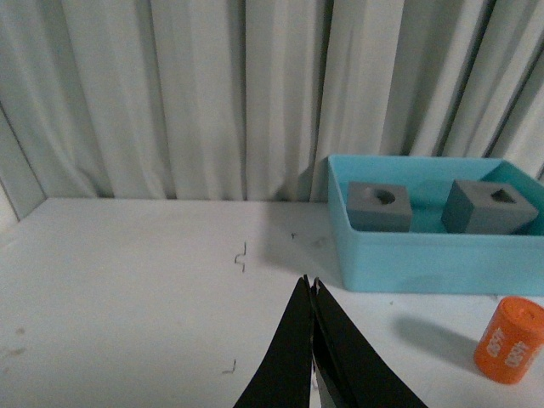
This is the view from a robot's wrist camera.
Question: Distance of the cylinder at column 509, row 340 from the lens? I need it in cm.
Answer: 32.4 centimeters

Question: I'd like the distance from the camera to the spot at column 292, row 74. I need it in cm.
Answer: 51.7 centimeters

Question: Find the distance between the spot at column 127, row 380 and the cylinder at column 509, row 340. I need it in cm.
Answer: 38.5 centimeters

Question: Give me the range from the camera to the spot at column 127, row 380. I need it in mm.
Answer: 352 millimeters

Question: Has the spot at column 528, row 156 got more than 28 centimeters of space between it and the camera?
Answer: Yes

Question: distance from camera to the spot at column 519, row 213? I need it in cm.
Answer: 47.9 centimeters

